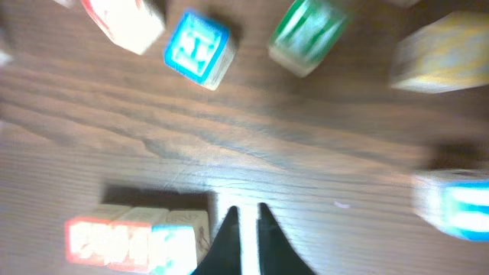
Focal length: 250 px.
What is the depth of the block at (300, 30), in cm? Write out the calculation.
Real size ≈ 3.2 cm
Edges: (282, 18), (329, 50)
Size in the image = sqrt((329 - 282)^2 + (50 - 18)^2) = 57 px
Distance = focal length * real size / size in the image = 250 * 3.2 / 57 = 14.0 cm
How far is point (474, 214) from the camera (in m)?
0.133
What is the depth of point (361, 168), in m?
0.170
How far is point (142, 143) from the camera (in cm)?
19.2
